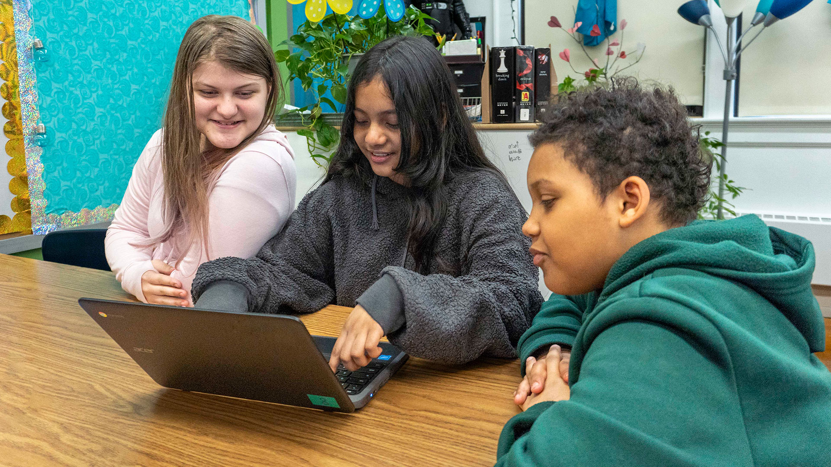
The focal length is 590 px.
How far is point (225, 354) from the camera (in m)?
0.653
